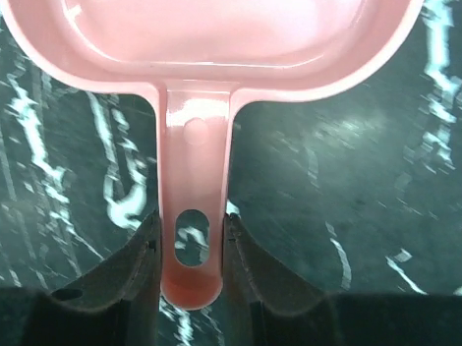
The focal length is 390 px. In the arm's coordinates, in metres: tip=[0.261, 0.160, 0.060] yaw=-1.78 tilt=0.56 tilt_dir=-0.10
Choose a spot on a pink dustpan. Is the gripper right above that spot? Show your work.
Pink dustpan: pixel (204, 25)
Spot straight below the gripper: (201, 185)
Error right in the picture: about 0.003 m
Error up in the picture: about 0.074 m
Picture right, in the arm's axes = (cos(yaw), sin(yaw)) = (cos(-1.78), sin(-1.78)) = (-0.208, -0.978)
Picture up, in the arm's axes = (-sin(yaw), cos(yaw)) = (0.978, -0.208)
Move = error right * picture right + error up * picture up = 0.003 * (-0.208, -0.978) + 0.074 * (0.978, -0.208) = (0.072, -0.018) m
New position = tip + move = (0.261, 0.160) + (0.072, -0.018) = (0.333, 0.142) m
Distance to move = sqrt(0.072^2 + (-0.018)^2) = 0.074 m
Lined up (within 0.02 m)? 0.074 >= 0.02, so no
